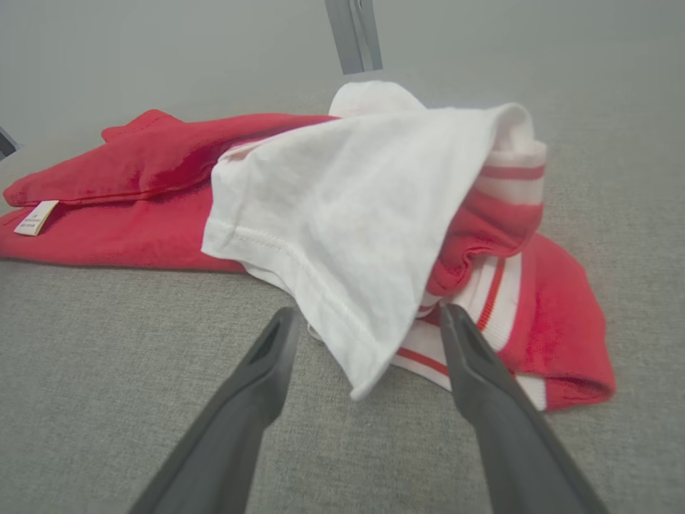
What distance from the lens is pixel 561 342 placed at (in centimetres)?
11.1

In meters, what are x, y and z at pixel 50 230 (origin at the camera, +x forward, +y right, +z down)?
(0.260, -0.210, -0.019)

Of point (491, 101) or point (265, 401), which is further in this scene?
point (491, 101)

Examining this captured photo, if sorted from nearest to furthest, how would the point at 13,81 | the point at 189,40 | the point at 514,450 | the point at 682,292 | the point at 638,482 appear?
the point at 514,450
the point at 638,482
the point at 682,292
the point at 189,40
the point at 13,81

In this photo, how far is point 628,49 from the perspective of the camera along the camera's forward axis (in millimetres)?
273

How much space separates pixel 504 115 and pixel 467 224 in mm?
33

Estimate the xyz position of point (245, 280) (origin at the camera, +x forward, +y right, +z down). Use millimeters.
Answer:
(184, -50, 12)

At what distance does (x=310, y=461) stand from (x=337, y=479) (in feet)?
0.039

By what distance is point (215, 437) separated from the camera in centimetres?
6.5

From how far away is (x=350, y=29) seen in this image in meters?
0.583

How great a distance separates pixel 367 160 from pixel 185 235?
0.396ft

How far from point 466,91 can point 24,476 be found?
352 millimetres

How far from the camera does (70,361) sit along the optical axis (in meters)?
0.186

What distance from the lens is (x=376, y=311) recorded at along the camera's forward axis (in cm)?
11.1

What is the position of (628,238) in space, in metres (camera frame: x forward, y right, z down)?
(0.146, 0.126, -0.008)

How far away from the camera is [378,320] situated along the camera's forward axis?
11.0 centimetres

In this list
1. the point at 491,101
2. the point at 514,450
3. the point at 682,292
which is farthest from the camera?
the point at 491,101

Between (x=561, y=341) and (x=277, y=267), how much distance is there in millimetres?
117

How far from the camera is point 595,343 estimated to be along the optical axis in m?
0.108

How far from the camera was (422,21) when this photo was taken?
547 mm

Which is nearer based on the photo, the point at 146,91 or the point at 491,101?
the point at 491,101

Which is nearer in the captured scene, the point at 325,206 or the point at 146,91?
the point at 325,206

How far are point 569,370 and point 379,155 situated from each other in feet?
0.307
